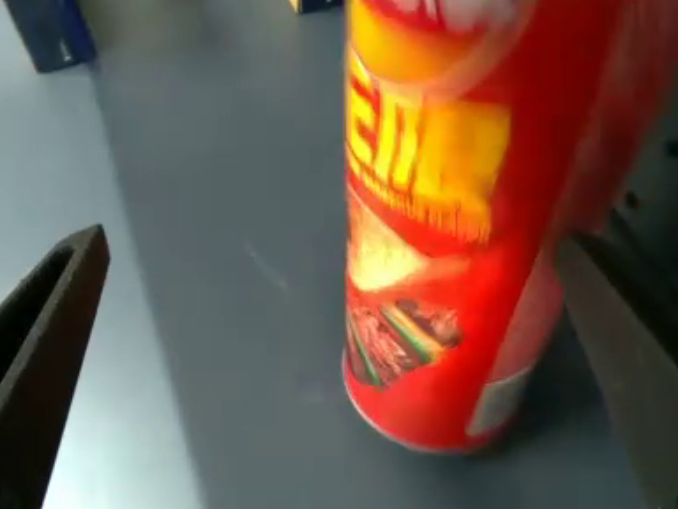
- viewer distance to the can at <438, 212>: 11.7 centimetres
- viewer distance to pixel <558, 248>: 12.1 centimetres
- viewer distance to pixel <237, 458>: 22.2 centimetres
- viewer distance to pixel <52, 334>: 8.9 centimetres
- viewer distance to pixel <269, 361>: 24.2 centimetres
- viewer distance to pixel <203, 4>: 35.5 centimetres
